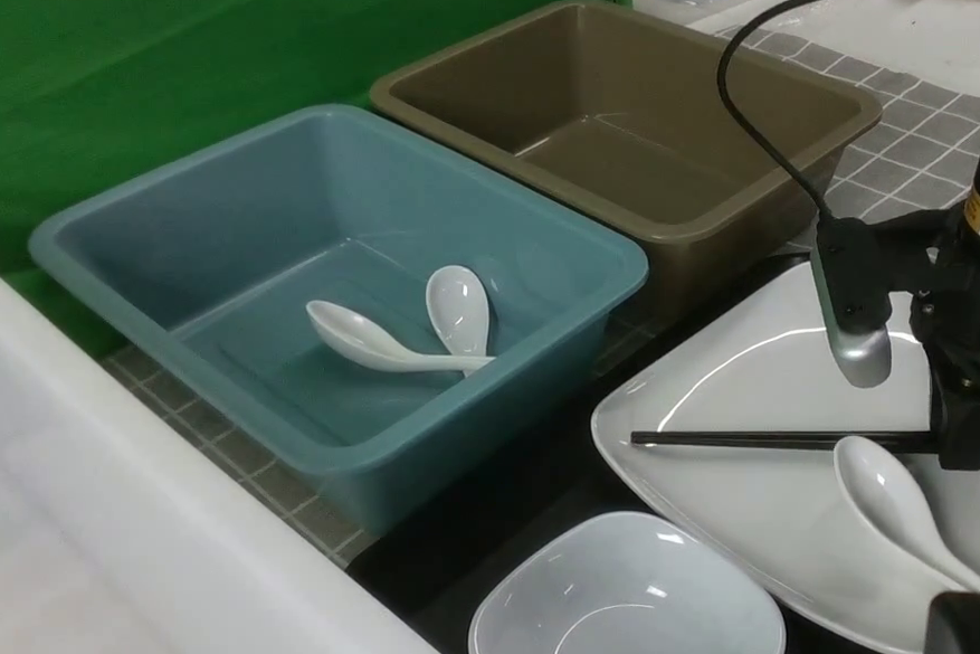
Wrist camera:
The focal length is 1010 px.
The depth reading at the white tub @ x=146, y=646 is 19 inches.
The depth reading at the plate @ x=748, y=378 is 23 inches.
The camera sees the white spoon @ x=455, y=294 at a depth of 25 inches.
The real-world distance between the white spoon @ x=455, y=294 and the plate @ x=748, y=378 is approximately 8 inches.
